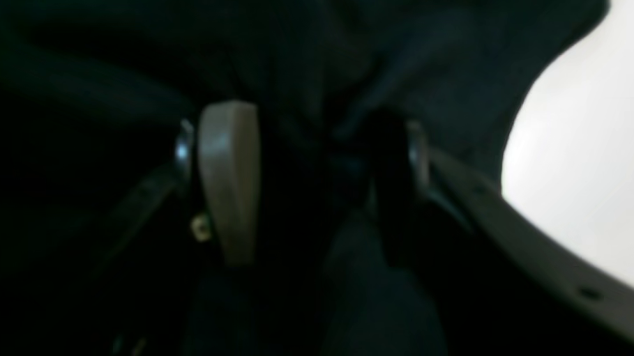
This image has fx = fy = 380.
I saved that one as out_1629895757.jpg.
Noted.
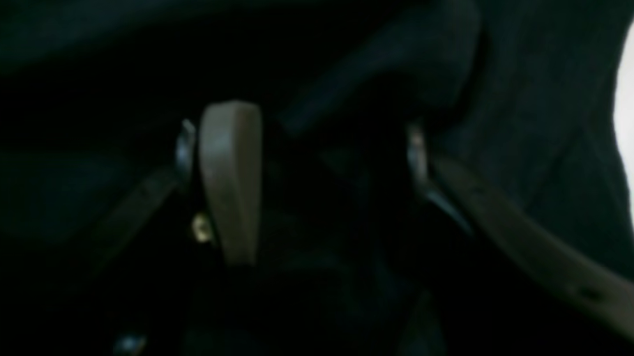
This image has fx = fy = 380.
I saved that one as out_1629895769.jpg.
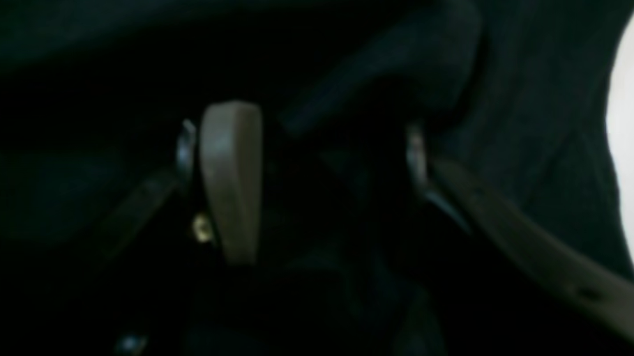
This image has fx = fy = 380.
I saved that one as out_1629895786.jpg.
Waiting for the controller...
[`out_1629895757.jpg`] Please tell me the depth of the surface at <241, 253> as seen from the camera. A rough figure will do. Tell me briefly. 9 centimeters or so.
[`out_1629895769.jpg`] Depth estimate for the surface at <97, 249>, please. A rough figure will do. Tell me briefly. 6 centimeters from the camera.
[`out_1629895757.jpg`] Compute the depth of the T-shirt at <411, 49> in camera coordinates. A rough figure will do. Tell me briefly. Depth: 12 centimeters.
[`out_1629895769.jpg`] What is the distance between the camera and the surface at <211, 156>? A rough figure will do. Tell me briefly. Around 8 centimeters.
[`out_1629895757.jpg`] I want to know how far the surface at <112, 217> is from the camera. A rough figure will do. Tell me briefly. About 7 centimeters.
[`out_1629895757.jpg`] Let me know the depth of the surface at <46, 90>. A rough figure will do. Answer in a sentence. The surface at <46, 90> sits about 11 centimeters away.
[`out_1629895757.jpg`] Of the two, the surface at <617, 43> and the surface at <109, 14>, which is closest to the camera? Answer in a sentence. The surface at <109, 14> is closer.
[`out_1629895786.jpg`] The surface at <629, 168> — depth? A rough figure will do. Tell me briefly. Depth: 13 centimeters.
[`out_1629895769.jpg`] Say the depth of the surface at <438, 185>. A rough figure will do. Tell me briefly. About 8 centimeters from the camera.
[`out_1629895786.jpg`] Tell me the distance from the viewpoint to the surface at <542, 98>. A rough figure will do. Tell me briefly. Looks like 12 centimeters.
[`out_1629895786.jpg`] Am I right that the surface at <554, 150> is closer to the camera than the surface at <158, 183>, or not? no
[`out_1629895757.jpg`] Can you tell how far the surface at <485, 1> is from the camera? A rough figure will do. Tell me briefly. Somewhere near 12 centimeters.
